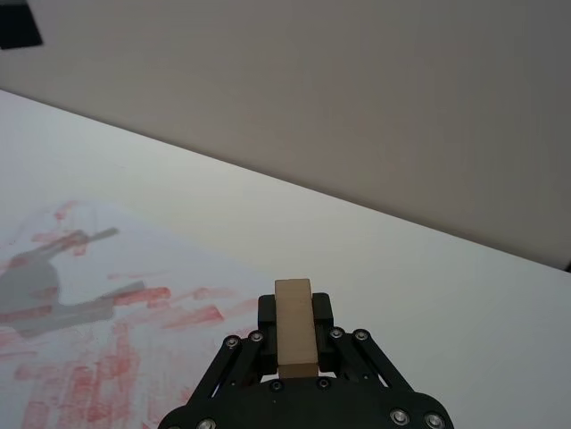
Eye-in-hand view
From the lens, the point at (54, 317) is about 25.7 cm away.
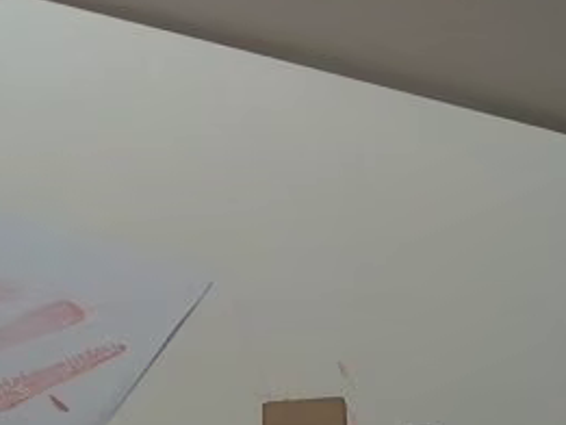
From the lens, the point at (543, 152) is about 34.5 cm away.
